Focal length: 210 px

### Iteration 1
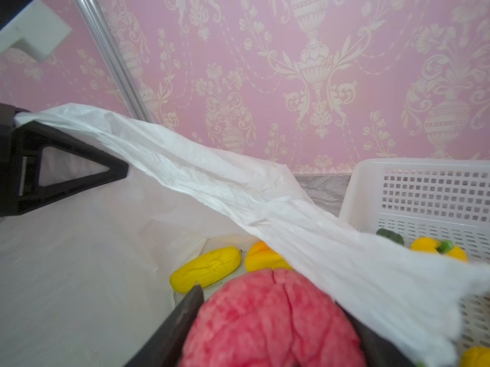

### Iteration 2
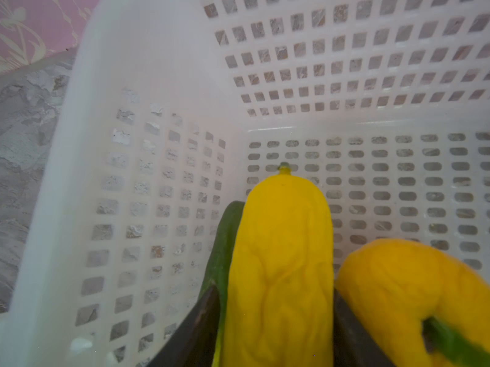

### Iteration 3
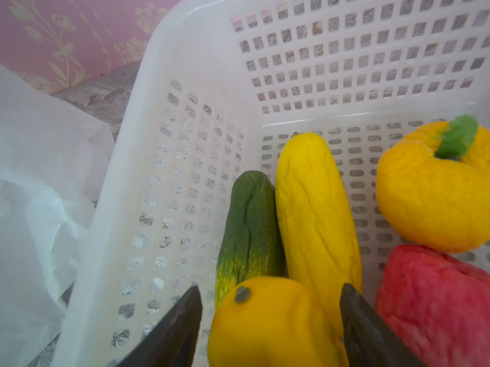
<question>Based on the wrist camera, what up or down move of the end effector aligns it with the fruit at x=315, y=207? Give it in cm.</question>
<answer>Jog 2.2 centimeters up.</answer>
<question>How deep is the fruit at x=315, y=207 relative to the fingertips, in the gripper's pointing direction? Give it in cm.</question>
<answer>Roughly 3.5 centimeters.</answer>
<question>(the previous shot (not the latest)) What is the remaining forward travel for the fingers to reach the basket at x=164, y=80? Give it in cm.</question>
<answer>6.0 centimeters more.</answer>
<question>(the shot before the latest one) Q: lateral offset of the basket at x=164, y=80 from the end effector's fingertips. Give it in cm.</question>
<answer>Best guess: 5.4 centimeters left.</answer>
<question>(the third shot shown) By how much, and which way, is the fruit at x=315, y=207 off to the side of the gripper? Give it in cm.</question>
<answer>About 2.8 centimeters right.</answer>
